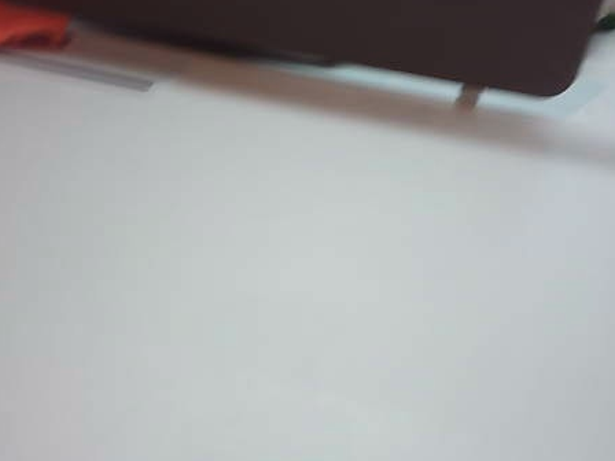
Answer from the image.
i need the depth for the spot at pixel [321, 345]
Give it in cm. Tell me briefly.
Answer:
Depth: 34.7 cm.
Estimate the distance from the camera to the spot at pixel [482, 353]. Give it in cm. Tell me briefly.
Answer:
35.3 cm, roughly.
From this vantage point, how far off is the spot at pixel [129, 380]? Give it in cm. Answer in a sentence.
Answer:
Its depth is about 31.2 cm.
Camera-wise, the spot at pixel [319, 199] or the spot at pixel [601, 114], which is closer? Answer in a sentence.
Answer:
That's the spot at pixel [319, 199].
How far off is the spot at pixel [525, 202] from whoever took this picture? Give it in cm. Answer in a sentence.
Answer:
It's roughly 52.1 cm from the lens.
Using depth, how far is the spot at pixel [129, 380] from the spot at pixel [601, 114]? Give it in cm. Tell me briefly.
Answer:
Roughly 63.4 cm in a straight line.
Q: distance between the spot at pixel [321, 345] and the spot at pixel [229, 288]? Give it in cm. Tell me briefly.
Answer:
Around 7.3 cm, point to point.
